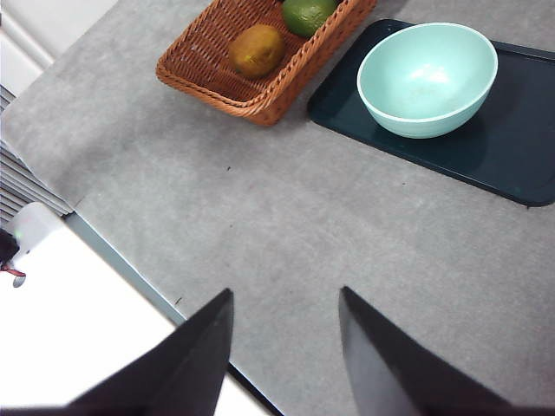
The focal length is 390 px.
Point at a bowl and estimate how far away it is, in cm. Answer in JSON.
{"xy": [427, 78], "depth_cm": 40.7}
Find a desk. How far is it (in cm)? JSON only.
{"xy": [286, 217], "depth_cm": 39.9}
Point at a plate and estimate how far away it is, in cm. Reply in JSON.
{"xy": [512, 130], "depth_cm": 36.1}
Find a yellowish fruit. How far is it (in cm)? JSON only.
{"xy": [256, 48], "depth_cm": 45.9}
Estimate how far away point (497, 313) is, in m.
0.298
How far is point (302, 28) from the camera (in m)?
0.469
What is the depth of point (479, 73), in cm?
36.0
